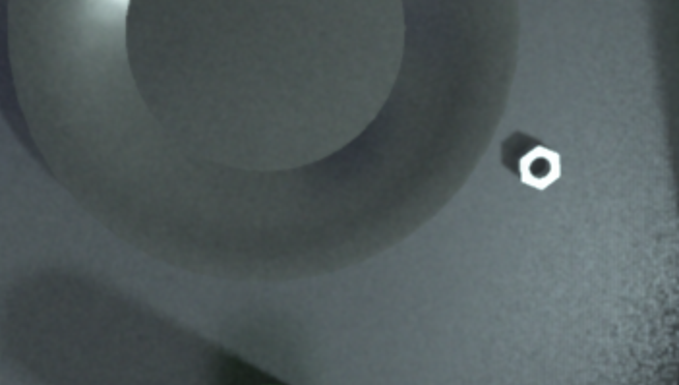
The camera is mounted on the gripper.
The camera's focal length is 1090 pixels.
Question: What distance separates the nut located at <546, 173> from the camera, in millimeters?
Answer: 377 millimeters

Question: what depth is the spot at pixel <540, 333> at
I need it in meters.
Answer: 0.397 meters

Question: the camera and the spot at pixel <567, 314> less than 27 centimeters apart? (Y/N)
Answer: N

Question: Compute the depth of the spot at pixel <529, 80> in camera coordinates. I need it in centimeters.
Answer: 37.2 centimeters

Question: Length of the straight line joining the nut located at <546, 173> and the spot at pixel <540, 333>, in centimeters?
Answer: 6.1 centimeters

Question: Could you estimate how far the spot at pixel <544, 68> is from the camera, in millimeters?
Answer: 371 millimeters

